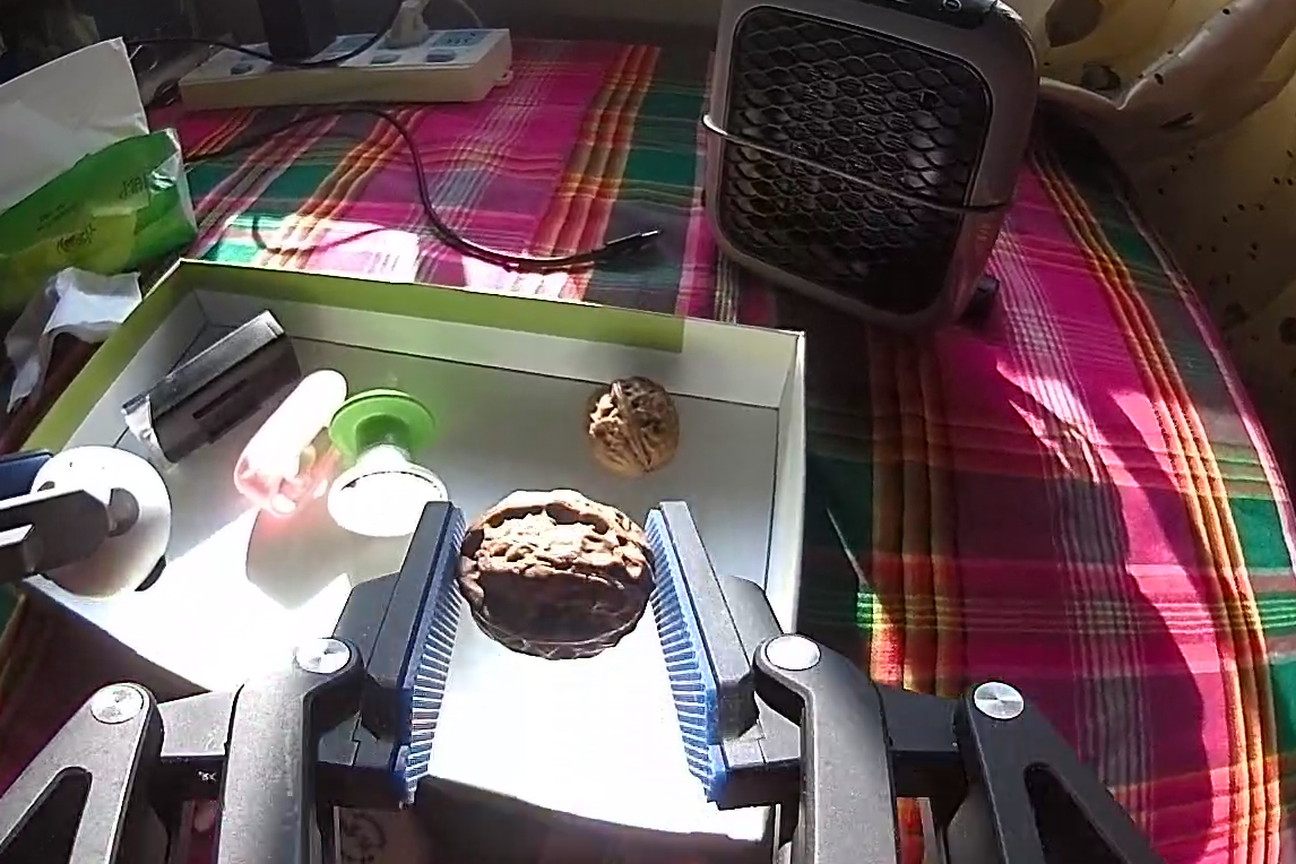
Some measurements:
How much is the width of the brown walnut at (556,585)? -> 3.2 cm.
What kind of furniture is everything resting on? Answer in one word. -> Table
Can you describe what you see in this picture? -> A gripper with blue ridged pads is around a walnut above a shallow white and green box holding another walnut and a few small objects, with a grey heater and a white power strip behind it on a plaid cloth.
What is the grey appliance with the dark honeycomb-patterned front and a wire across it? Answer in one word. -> Heater
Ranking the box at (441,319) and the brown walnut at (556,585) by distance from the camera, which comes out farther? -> The box.
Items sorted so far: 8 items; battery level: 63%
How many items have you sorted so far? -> I have sorted 8 items so far.
